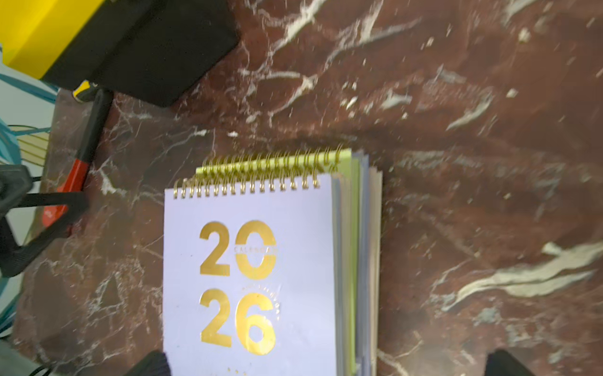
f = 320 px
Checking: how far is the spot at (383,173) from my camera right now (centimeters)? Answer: 25.8
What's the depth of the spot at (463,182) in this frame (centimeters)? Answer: 22.3
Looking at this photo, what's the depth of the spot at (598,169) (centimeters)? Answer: 18.1
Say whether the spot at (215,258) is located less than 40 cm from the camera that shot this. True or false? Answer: true
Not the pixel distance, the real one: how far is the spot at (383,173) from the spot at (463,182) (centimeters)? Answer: 6.1
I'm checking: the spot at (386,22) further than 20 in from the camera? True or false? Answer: false
